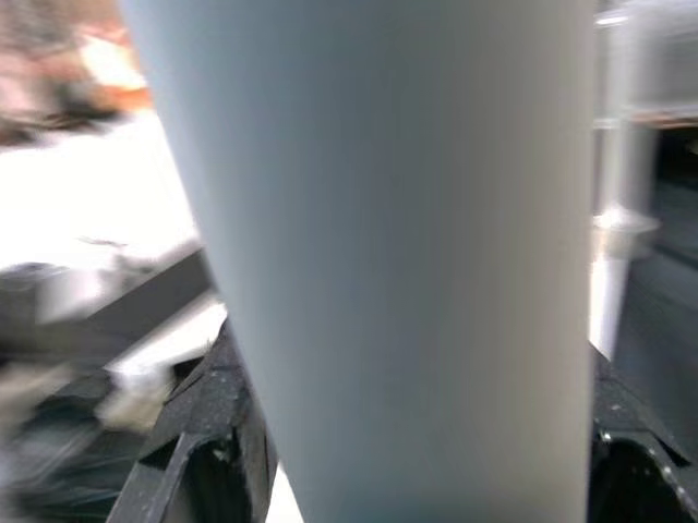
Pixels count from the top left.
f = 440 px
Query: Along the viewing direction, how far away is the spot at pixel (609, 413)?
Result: I'd estimate 6.3 centimeters.
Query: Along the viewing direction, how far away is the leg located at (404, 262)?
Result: I'd estimate 4.4 centimeters.
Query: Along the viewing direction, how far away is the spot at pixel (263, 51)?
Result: I'd estimate 3.9 centimeters.
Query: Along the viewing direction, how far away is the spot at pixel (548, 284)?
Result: I'd estimate 4.7 centimeters.
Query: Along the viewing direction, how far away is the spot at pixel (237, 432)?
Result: I'd estimate 6.1 centimeters.
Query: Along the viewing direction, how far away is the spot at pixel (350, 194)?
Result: I'd estimate 4.2 centimeters.
